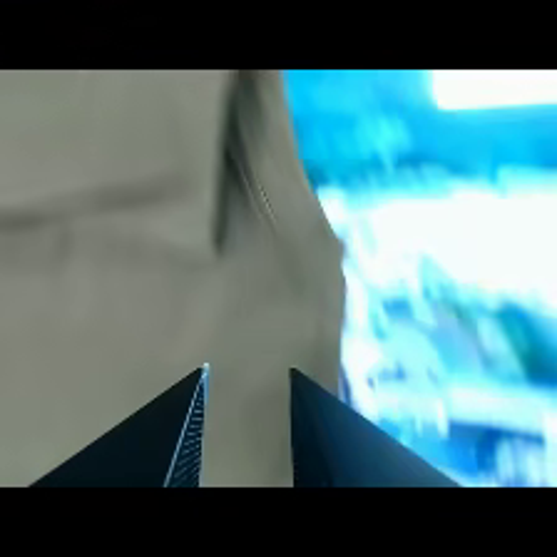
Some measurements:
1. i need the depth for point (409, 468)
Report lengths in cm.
13.0
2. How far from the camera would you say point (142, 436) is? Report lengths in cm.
14.3
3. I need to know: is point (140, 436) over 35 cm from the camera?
No
